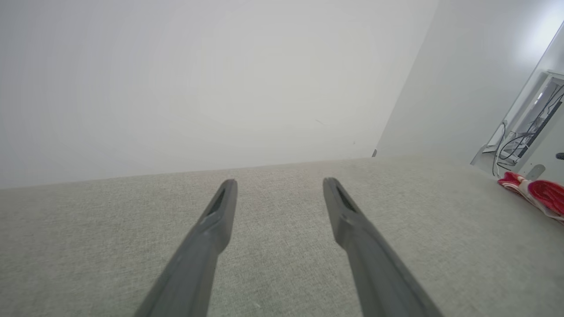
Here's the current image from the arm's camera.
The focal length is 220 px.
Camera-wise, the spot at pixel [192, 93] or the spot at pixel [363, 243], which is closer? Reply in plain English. Of the spot at pixel [192, 93] and the spot at pixel [363, 243], the one in front from the camera's view is the spot at pixel [363, 243].
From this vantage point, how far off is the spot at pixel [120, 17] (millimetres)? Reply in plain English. The spot at pixel [120, 17] appears at a camera distance of 281 millimetres.
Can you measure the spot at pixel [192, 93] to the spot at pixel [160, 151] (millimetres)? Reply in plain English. The estimated distance from the spot at pixel [160, 151] to the spot at pixel [192, 93] is 122 millimetres.
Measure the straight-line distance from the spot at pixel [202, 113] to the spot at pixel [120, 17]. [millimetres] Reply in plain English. Measured point to point, the spot at pixel [202, 113] and the spot at pixel [120, 17] are 175 millimetres apart.
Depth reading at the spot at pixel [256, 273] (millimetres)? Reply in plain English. The range from the camera to the spot at pixel [256, 273] is 173 millimetres.
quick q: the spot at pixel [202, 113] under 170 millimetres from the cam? No.
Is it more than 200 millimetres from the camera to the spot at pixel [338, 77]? Yes.
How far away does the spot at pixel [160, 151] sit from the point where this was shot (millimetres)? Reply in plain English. The spot at pixel [160, 151] sits 393 millimetres from the camera.
